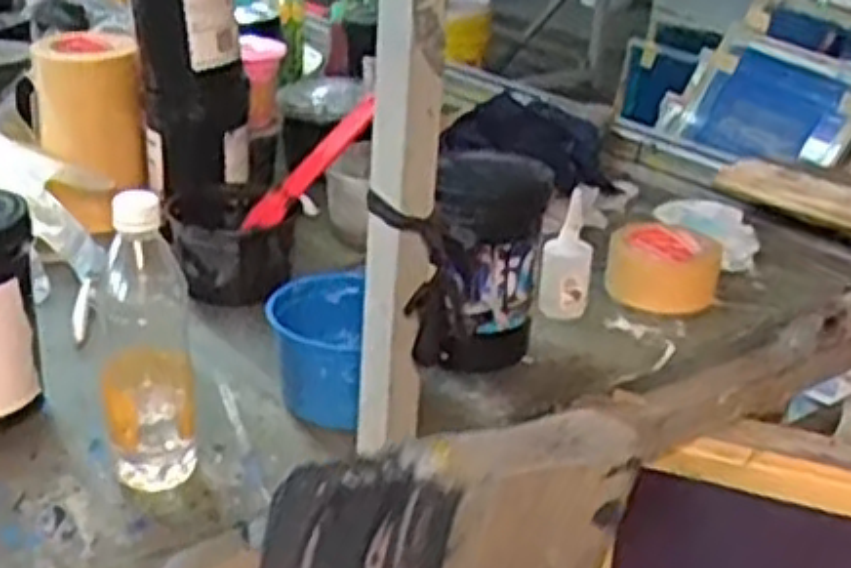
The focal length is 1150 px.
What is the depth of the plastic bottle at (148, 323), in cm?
79.8
